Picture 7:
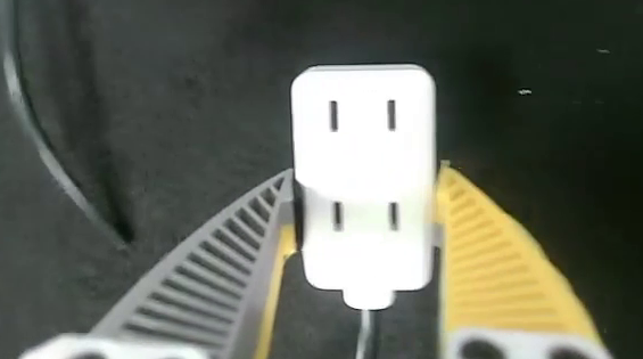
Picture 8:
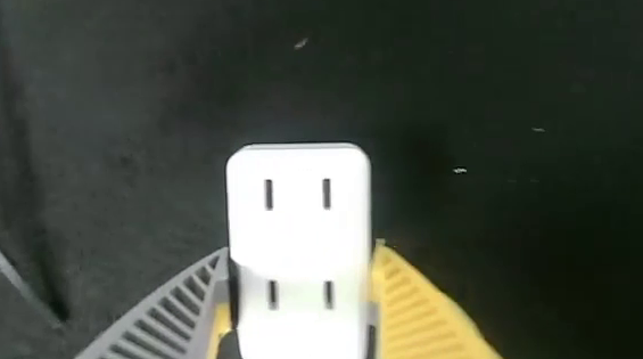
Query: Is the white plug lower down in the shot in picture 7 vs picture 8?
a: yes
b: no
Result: b
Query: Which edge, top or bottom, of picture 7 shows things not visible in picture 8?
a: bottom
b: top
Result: a
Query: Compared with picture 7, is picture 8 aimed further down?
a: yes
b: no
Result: b
